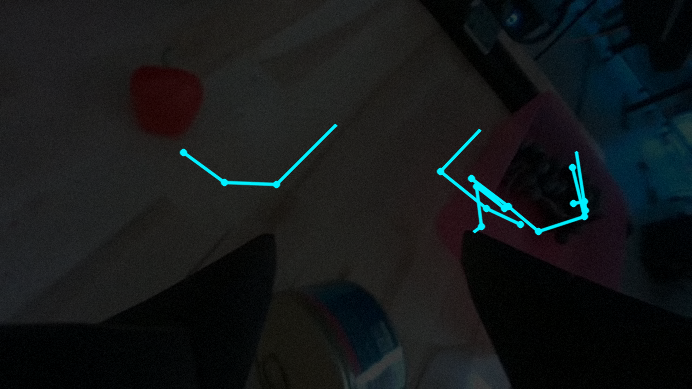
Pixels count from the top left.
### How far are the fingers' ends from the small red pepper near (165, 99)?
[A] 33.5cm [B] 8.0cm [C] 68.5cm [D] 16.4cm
D

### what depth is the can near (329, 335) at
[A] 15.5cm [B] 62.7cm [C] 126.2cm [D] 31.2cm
A

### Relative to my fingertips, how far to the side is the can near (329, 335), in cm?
Left: 1.7cm.

